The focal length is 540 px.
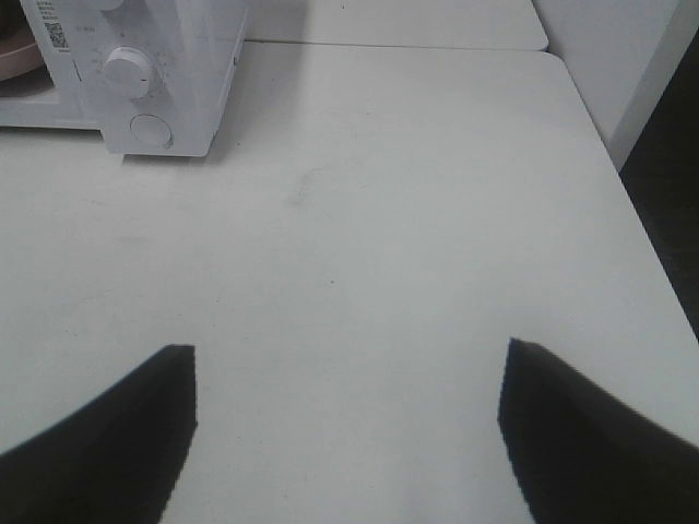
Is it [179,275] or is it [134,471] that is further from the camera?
[179,275]

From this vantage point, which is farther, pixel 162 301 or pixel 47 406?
pixel 162 301

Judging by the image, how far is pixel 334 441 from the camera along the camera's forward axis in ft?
1.187

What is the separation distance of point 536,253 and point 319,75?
33.8cm

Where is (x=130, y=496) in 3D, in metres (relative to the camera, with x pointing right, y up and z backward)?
(-0.034, -0.040, -0.086)

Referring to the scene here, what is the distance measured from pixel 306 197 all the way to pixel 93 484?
44.8cm

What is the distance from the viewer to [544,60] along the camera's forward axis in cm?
69.9

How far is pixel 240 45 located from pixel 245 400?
0.454 meters

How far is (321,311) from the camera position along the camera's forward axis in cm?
43.0

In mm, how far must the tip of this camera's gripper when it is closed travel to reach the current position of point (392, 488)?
256

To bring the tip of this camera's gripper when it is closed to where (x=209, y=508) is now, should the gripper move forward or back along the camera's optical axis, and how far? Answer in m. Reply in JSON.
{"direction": "forward", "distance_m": 0.213}

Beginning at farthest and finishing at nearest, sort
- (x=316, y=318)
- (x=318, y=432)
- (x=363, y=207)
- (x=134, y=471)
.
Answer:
1. (x=363, y=207)
2. (x=316, y=318)
3. (x=318, y=432)
4. (x=134, y=471)

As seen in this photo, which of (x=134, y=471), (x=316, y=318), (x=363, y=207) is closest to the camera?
(x=134, y=471)

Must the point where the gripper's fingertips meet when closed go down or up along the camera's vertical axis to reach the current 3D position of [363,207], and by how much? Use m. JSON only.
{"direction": "up", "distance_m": 0.062}

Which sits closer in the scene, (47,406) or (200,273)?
(47,406)

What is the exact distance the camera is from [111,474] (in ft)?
0.261

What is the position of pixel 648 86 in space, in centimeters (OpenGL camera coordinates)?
(29.4, 15.2, -54.3)

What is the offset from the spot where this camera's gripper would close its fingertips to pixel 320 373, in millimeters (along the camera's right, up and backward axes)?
(-21, -65, -273)

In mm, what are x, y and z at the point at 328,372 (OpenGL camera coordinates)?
(-16, -96, -394)

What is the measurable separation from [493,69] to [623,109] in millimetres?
172

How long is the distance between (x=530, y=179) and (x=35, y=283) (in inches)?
17.85

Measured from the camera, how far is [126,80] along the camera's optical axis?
0.441m

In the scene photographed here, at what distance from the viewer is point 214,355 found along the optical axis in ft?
1.315

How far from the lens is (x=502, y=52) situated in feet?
2.322

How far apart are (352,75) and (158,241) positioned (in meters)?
0.319

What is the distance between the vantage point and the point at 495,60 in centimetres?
69.4

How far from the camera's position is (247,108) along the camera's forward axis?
604mm
